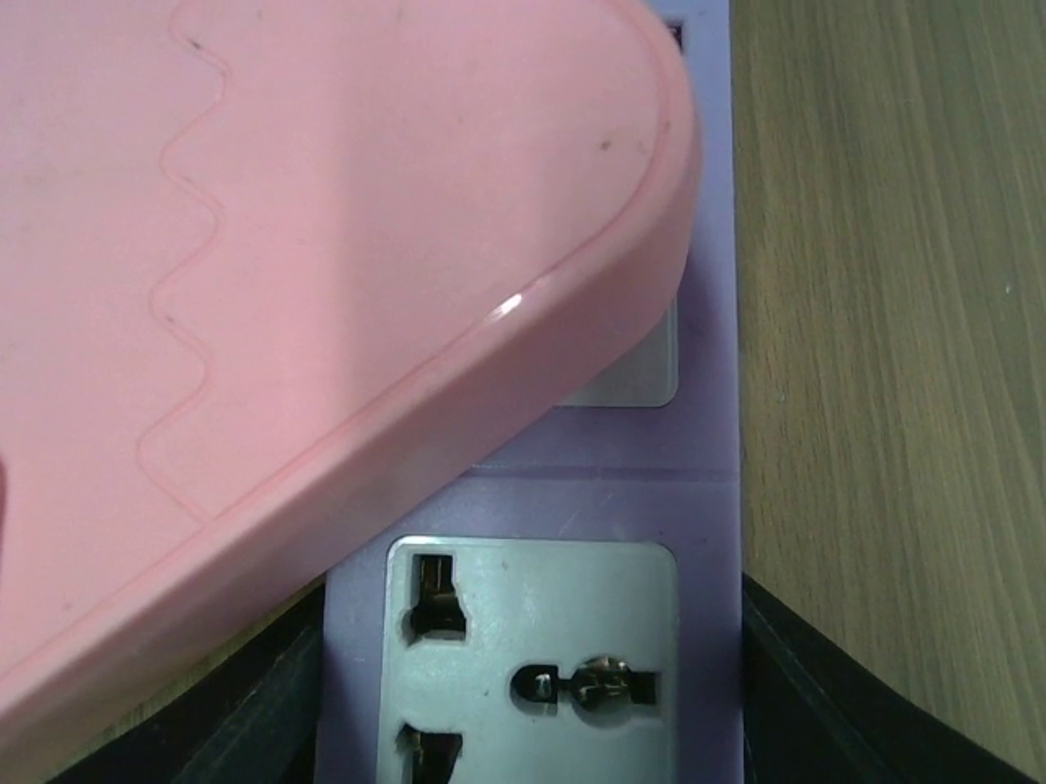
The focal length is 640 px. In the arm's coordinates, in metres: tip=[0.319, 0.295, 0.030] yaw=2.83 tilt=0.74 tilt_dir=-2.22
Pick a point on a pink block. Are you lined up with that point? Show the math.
Pink block: pixel (324, 240)
Spot straight below the gripper: (528, 614)
Gap right in the picture ~ -0.031 m
Gap up in the picture ~ 0.034 m
Picture right, in the arm's axes = (cos(yaw), sin(yaw)) = (cos(2.83), sin(2.83)) = (-0.952, 0.307)
Picture up, in the arm's axes = (-sin(yaw), cos(yaw)) = (-0.307, -0.952)
Move = gap right * picture right + gap up * picture up = -0.031 * (-0.952, 0.307) + 0.034 * (-0.307, -0.952) = (0.019, -0.042) m
Target = tip + move = (0.319, 0.295) + (0.019, -0.042) = (0.338, 0.253) m
Distance to move = sqrt(0.019**2 + (-0.042)**2) = 0.046 m
Lined up (within 0.02 m)? 0.046 >= 0.02, so no
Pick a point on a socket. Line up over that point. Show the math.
Socket: pixel (553, 686)
Spot straight below the gripper: (528, 614)
Gap right in the picture ~ -0.003 m
Gap up in the picture ~ -0.006 m
Picture right, in the arm's axes = (cos(yaw), sin(yaw)) = (cos(2.83), sin(2.83)) = (-0.952, 0.307)
Picture up, in the arm's axes = (-sin(yaw), cos(yaw)) = (-0.307, -0.952)
Move = gap right * picture right + gap up * picture up = -0.003 * (-0.952, 0.307) + (-0.006) * (-0.307, -0.952) = (0.005, 0.005) m
Target = tip + move = (0.319, 0.295) + (0.005, 0.005) = (0.324, 0.300) m
Distance to move = sqrt(0.005**2 + 0.005**2) = 0.007 m
Lined up already (within 0.02 m)? 0.007 < 0.02, so yes
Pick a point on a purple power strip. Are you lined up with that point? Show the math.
Purple power strip: pixel (594, 474)
Spot straight below the gripper: (528, 614)
Gap right in the picture ~ 0.001 m
Gap up in the picture ~ 0.018 m
Picture right, in the arm's axes = (cos(yaw), sin(yaw)) = (cos(2.83), sin(2.83)) = (-0.952, 0.307)
Picture up, in the arm's axes = (-sin(yaw), cos(yaw)) = (-0.307, -0.952)
Move = gap right * picture right + gap up * picture up = 0.001 * (-0.952, 0.307) + 0.018 * (-0.307, -0.952) = (-0.006, -0.017) m
Target = tip + move = (0.319, 0.295) + (-0.006, -0.017) = (0.313, 0.278) m
Distance to move = sqrt((-0.006)**2 + (-0.017)**2) = 0.018 m
Lined up (within 0.02 m)? 0.018 < 0.02, so yes
